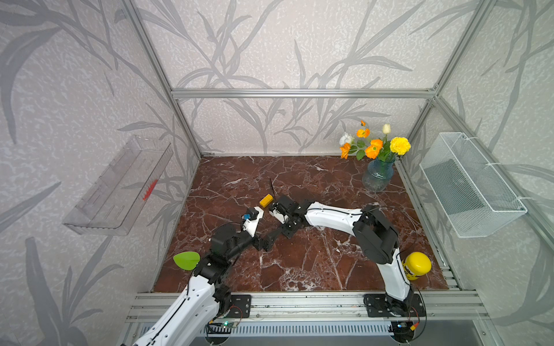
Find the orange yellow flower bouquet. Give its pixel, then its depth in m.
(385, 149), 0.882 m
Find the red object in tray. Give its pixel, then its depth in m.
(148, 194), 0.675 m
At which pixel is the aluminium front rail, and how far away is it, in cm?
(443, 307), 76.6 cm
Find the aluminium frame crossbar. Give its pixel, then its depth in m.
(409, 93), 0.957 m
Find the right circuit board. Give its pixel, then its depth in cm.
(401, 330), 77.3 cm
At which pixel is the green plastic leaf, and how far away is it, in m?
(187, 260), 0.847 m
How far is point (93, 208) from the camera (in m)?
0.61
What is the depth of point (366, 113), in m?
1.07
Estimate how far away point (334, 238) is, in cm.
91.6
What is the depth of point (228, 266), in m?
0.60
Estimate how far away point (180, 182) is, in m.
1.09
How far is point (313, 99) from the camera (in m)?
1.01
